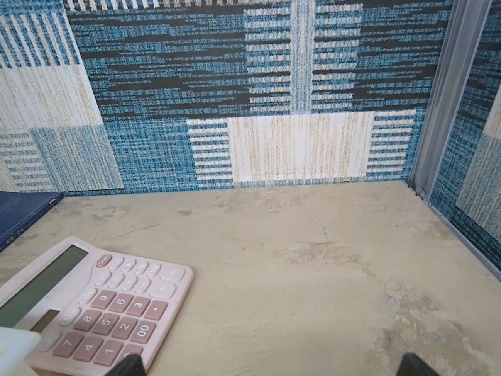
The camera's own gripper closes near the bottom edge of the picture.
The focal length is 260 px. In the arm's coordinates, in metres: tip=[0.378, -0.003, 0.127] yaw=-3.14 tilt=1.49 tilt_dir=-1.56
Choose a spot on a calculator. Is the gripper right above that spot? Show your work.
Calculator: pixel (93, 303)
Where the gripper would land: below the image
Error right in the image ~ -0.164 m
Error up in the image ~ 0.113 m
Image right, in the arm's axes = (cos(yaw), sin(yaw)) = (cos(-3.14), sin(-3.14)) = (-1.000, -0.002)
Image up, in the arm's axes = (-sin(yaw), cos(yaw)) = (0.002, -1.000)
Move = error right * image right + error up * image up = -0.164 * (-1.000, -0.002) + 0.113 * (0.002, -1.000) = (0.164, -0.113) m
Target = tip + move = (0.378, -0.003) + (0.164, -0.113) = (0.542, -0.116) m
Length of the move = sqrt(0.164**2 + (-0.113)**2) = 0.199 m
Lined up (within 0.02 m)? 0.199 >= 0.02, so no
